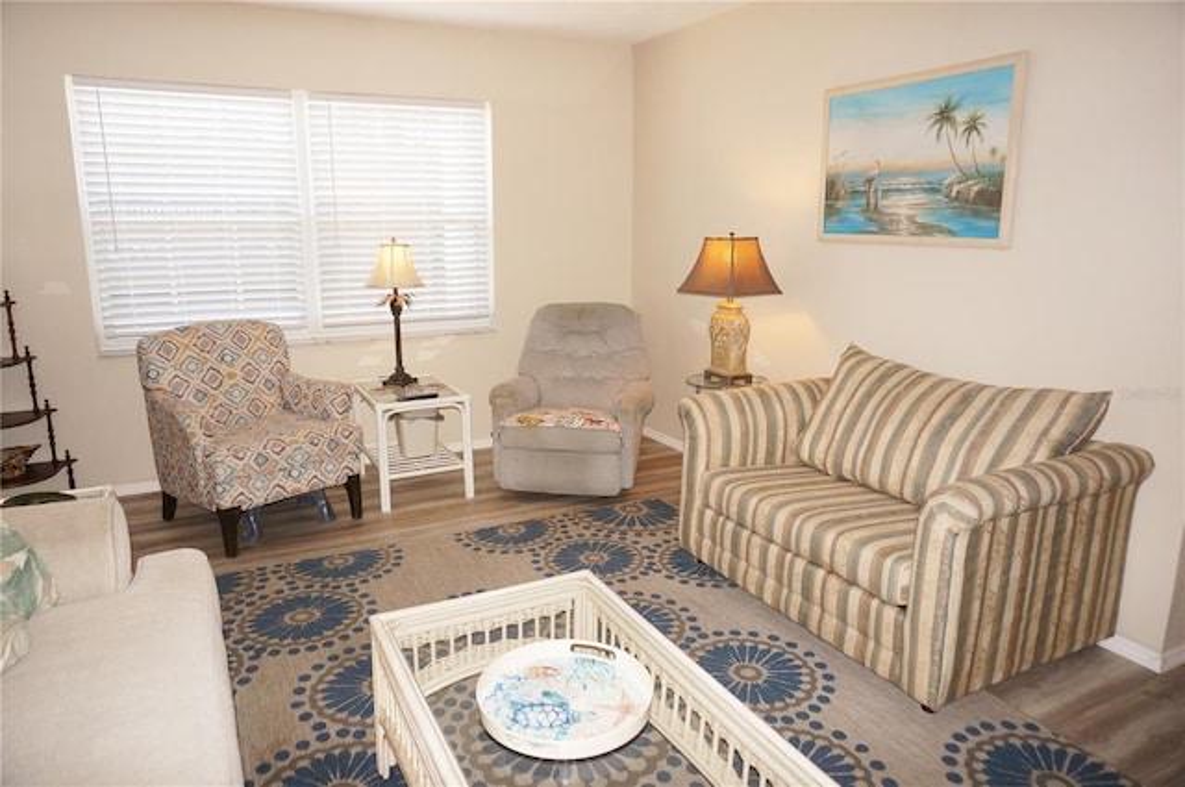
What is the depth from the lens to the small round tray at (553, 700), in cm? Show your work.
Edges: (475, 698), (653, 698)
Real size parallel to the image plane: about 39.3 cm
Size in pixels = 653 - 475 = 178 px
Focal length: about 790 px
Distance from the camera = focal length * real size / size in pixels = 790 * 39.3 / 178 = 174.4 cm
